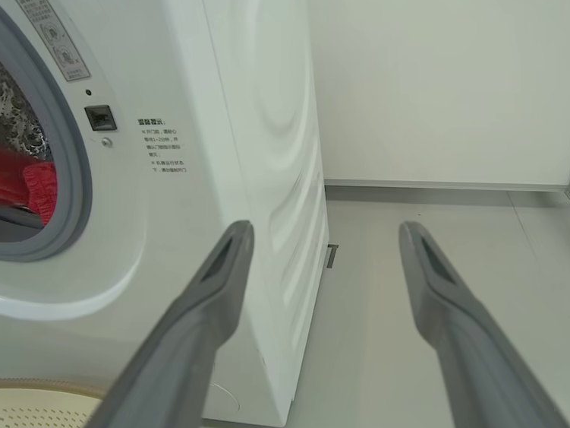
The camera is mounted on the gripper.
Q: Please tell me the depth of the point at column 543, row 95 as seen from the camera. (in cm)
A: Around 74.1 cm
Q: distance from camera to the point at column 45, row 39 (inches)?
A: Around 11.5 in
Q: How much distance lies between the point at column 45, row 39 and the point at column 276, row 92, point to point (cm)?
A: Around 24.7 cm
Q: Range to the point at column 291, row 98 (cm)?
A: Around 55.1 cm
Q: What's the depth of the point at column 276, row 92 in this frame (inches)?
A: Around 18.5 in
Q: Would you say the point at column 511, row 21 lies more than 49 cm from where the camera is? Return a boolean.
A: True
